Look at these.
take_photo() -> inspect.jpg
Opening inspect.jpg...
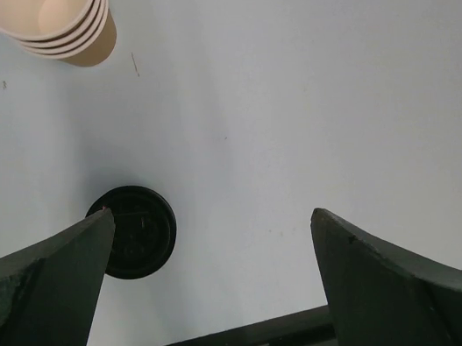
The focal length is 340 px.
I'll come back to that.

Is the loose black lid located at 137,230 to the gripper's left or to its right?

left

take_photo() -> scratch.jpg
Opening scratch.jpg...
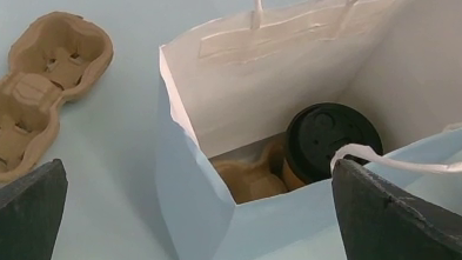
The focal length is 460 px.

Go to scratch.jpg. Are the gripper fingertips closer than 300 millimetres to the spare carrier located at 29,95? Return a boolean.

false

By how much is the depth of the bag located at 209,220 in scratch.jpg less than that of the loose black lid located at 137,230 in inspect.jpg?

65 millimetres

